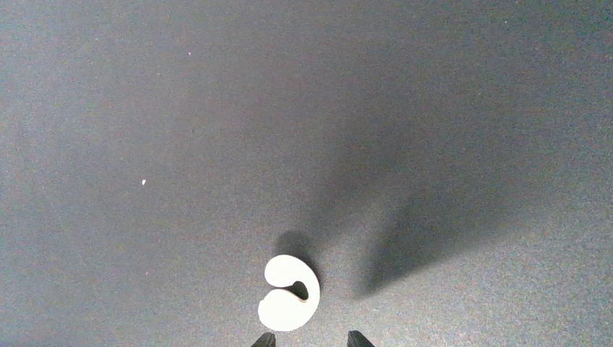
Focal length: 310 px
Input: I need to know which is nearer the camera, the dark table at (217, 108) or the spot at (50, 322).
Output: dark table at (217, 108)
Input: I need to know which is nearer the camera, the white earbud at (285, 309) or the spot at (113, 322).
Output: white earbud at (285, 309)
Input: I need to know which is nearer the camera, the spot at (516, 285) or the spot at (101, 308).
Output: spot at (516, 285)
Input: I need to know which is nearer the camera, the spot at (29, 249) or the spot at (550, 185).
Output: spot at (550, 185)
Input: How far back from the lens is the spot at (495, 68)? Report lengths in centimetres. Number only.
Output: 10.0
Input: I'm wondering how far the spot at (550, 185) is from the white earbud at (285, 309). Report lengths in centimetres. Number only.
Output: 10.4
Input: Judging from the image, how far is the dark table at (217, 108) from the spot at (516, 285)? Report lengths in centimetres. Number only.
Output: 13.2
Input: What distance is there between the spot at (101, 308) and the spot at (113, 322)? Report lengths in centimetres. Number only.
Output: 1.1
